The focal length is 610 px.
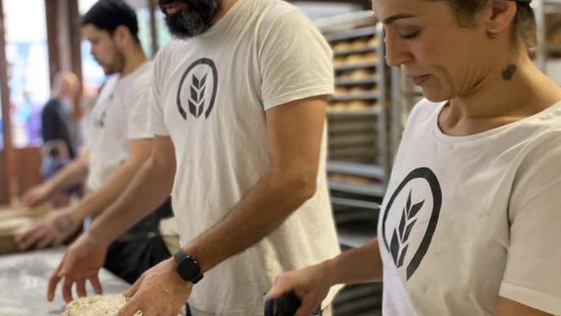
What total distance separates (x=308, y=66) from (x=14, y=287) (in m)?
0.96

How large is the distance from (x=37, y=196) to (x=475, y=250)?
6.90 ft

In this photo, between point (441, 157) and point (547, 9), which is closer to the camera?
point (441, 157)

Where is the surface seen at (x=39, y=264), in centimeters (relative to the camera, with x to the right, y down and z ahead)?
(-71, 31, 175)

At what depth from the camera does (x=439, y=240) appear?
77 centimetres

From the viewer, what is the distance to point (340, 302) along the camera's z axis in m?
3.56

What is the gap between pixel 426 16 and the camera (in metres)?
0.73

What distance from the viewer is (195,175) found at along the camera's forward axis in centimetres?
129

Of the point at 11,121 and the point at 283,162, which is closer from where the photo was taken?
the point at 283,162

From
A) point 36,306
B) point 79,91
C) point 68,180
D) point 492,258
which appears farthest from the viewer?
point 79,91

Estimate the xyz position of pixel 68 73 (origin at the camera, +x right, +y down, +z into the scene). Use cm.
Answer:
(-186, -74, 525)

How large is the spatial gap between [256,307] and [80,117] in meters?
4.47

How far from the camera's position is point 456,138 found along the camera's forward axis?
2.60 ft

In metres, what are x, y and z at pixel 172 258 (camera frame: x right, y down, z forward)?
(-0.19, 0.18, 1.08)

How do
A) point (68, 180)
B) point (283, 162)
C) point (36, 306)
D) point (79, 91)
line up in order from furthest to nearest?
point (79, 91), point (68, 180), point (36, 306), point (283, 162)

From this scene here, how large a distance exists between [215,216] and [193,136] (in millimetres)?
176

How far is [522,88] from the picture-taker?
752 millimetres

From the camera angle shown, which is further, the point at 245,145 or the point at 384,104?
the point at 384,104

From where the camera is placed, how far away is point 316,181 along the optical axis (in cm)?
120

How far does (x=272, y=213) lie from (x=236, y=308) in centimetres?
24

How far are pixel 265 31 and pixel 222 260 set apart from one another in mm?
464

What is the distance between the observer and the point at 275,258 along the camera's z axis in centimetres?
125

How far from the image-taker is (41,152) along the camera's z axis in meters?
5.51
